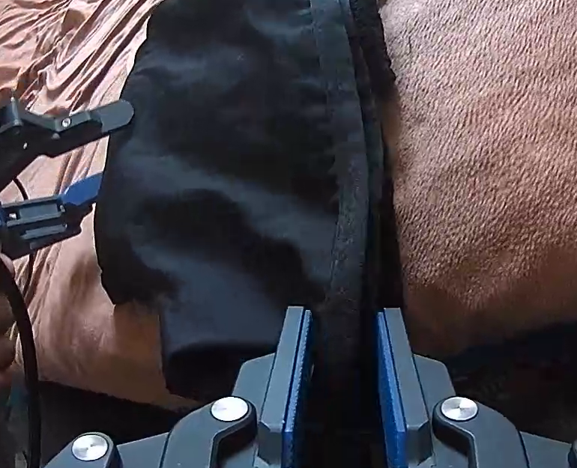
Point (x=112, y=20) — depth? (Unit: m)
0.605 m
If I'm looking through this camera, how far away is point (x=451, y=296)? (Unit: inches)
6.5 in
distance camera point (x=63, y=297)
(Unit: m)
0.317 m
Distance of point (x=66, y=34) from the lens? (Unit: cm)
78.0 cm
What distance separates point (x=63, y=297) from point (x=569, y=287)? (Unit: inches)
12.5 in
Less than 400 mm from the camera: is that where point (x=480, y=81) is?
Yes
